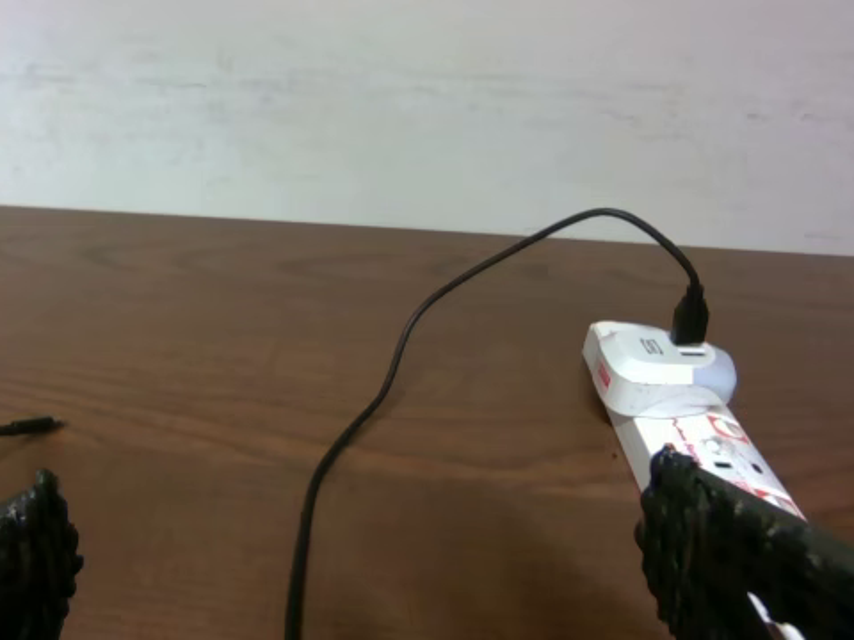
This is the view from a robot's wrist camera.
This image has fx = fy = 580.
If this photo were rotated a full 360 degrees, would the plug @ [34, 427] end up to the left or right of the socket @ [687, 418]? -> left
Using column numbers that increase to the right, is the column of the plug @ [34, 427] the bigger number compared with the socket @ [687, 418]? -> no
